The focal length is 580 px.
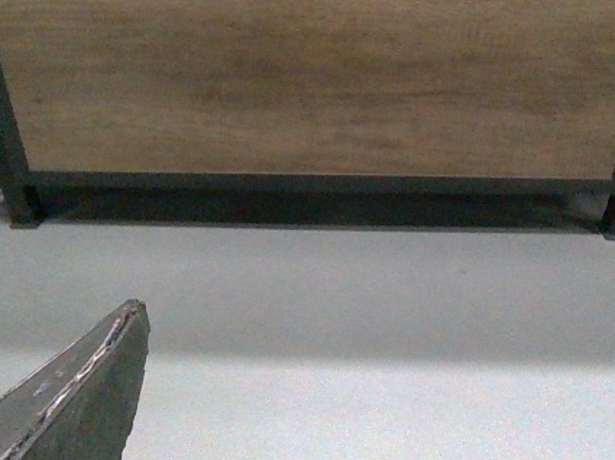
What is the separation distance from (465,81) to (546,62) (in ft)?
0.398

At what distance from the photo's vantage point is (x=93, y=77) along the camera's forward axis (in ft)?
2.944

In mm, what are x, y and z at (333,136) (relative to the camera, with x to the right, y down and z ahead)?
(43, -152, 928)

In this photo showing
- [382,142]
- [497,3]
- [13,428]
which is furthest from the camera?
[382,142]

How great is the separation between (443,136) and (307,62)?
0.248 meters

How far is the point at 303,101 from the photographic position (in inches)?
35.28

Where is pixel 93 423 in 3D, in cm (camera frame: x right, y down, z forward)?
(-3.0, 2.7, 8.4)

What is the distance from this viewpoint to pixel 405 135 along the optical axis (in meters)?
0.918

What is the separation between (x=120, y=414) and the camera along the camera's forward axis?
0.302 ft

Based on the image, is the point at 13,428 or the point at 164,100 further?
the point at 164,100

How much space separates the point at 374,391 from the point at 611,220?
1.821ft

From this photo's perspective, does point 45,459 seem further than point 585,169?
No

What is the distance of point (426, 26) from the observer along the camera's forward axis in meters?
0.811

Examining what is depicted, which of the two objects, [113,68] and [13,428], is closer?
[13,428]

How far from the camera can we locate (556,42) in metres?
0.812

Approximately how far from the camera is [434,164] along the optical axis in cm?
94.7

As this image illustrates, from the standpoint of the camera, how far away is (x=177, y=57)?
86.7 cm

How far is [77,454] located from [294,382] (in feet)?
2.271

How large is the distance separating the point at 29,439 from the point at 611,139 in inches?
39.00

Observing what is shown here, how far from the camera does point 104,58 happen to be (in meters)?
0.876

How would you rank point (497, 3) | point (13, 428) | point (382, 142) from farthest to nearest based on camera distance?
point (382, 142), point (497, 3), point (13, 428)

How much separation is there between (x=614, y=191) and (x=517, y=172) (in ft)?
0.552

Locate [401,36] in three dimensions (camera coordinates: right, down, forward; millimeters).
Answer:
(138, -283, 822)
